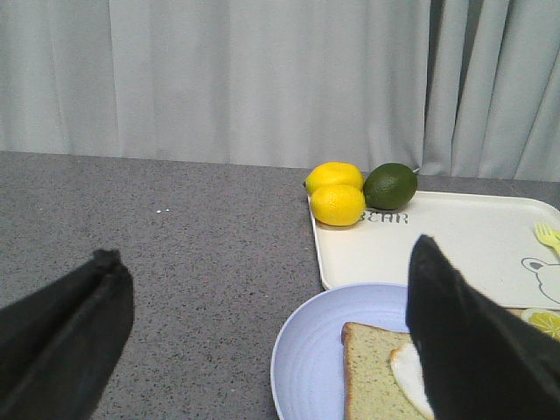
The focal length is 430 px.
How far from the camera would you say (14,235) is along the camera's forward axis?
19.90 inches

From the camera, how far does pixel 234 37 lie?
65.9 centimetres

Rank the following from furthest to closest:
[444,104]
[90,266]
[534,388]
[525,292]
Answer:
[444,104]
[525,292]
[90,266]
[534,388]

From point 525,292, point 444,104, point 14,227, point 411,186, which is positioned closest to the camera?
point 525,292

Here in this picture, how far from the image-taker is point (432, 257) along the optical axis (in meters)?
0.10

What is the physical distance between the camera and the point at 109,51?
2.150 feet

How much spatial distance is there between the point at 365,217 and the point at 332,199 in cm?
8.1

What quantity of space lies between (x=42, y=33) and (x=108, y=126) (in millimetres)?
161

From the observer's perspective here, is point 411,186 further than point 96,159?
No

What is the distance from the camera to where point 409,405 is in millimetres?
309

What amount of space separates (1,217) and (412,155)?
0.63 m

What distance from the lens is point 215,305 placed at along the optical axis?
42.5 cm

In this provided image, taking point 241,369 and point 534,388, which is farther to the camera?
point 241,369

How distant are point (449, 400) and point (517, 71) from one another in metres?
0.74

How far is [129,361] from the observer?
35.6 cm

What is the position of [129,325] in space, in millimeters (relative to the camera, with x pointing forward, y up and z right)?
(98, -30, -34)

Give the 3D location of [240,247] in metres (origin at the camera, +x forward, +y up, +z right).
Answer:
(0.520, -0.069, -0.049)

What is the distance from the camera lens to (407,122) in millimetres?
733

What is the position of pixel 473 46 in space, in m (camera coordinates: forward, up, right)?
(0.683, 0.227, 0.305)

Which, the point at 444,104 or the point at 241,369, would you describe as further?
the point at 444,104

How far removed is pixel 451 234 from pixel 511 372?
21.78 inches

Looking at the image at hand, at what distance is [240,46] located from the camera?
665 mm

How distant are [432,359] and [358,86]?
2.138 ft
